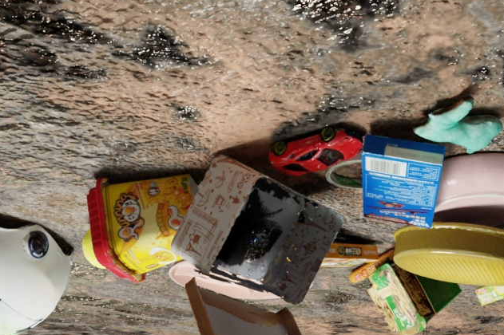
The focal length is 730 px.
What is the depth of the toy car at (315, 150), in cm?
79.1
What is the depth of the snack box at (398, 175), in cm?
82.0
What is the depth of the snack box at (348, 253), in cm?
109.8
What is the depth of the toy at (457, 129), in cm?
73.8
